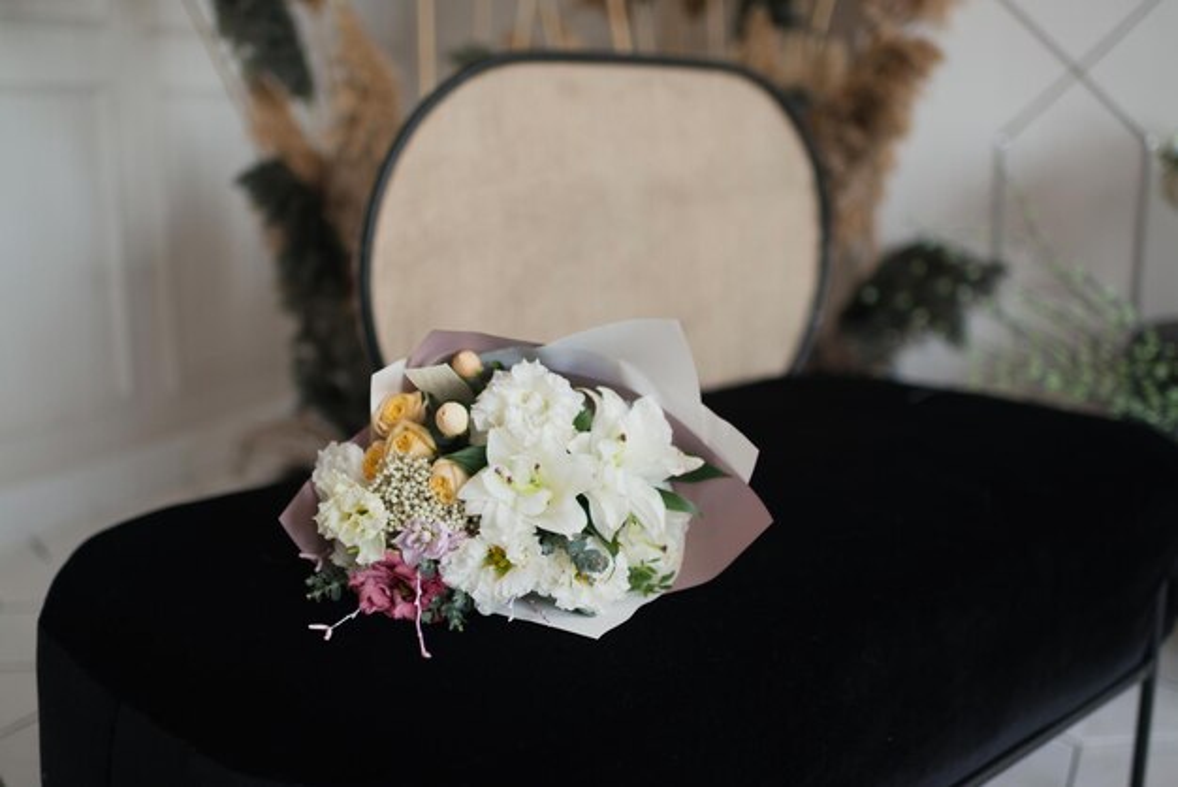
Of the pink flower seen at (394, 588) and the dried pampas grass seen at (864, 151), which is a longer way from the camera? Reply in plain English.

Farther: the dried pampas grass

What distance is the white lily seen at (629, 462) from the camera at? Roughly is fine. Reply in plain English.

It's 5 ft away.

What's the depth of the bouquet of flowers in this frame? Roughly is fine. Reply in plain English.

I'd say 5 ft.

